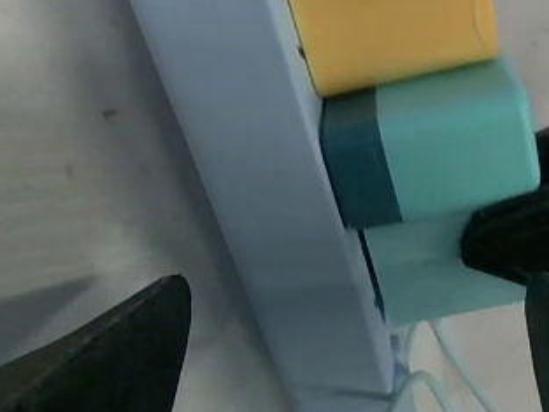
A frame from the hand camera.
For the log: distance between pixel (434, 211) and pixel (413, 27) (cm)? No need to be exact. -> 4
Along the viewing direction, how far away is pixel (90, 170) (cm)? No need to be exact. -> 16
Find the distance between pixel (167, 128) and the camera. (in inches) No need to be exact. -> 7
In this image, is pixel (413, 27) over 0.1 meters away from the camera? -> Yep.
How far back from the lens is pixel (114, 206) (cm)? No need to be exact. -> 17
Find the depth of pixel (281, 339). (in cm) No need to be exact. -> 17
